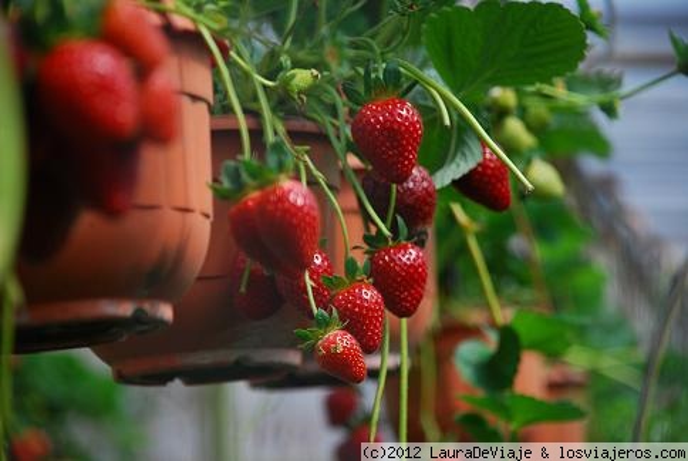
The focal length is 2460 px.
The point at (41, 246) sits 95.7 centimetres from the camera.
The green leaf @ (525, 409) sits 152.6 centimetres from the camera.
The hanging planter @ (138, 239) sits 100.0 centimetres from the camera.
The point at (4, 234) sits 86.9 centimetres from the camera.
